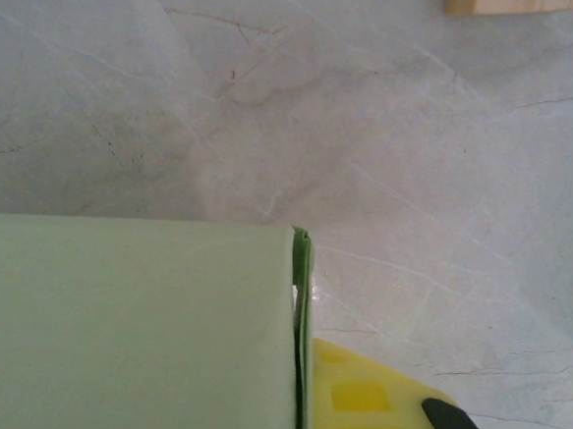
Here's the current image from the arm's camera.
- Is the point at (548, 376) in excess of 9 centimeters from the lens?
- Yes.
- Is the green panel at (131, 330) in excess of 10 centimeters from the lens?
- No.
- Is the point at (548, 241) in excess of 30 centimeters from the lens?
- No.
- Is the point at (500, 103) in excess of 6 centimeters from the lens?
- Yes.
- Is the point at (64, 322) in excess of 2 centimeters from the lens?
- Yes.
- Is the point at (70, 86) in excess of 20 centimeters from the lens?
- No.
